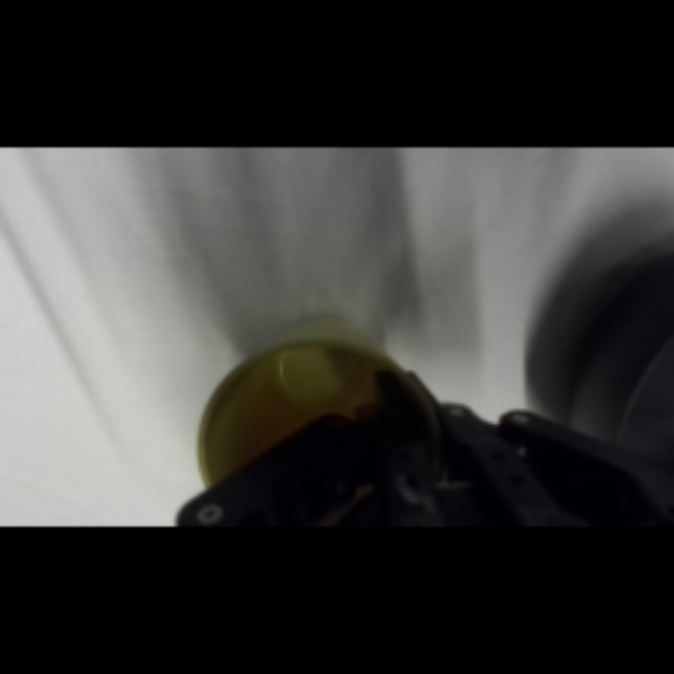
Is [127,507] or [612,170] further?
[127,507]

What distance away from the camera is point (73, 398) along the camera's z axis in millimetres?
189

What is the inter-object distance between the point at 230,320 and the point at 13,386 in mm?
116

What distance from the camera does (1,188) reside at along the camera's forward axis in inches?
5.97

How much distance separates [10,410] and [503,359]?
0.861 feet

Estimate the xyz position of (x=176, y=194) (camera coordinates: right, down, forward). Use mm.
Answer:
(-70, -64, 158)

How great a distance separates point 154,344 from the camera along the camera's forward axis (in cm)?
18.2

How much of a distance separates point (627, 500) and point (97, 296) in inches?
8.30

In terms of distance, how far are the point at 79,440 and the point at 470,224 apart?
0.764ft

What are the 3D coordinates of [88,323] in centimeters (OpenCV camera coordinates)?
(-12.0, -0.9, 17.5)

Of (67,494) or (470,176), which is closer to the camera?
(470,176)

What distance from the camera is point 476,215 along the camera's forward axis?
17.1 cm

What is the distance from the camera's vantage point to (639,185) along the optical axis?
17.2cm

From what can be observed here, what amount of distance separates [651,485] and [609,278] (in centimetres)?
13.6

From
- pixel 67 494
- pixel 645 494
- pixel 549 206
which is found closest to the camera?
pixel 645 494

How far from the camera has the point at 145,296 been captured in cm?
17.3

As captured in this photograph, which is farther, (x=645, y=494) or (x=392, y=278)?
(x=392, y=278)

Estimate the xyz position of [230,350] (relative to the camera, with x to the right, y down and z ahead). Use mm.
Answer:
(-55, 5, 186)

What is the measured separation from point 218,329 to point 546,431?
0.477 feet

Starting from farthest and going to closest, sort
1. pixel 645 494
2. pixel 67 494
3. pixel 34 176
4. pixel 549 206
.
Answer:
pixel 67 494
pixel 549 206
pixel 34 176
pixel 645 494

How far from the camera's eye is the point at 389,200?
165mm

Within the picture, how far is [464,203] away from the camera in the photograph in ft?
0.552

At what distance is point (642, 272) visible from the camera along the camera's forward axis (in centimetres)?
18.5
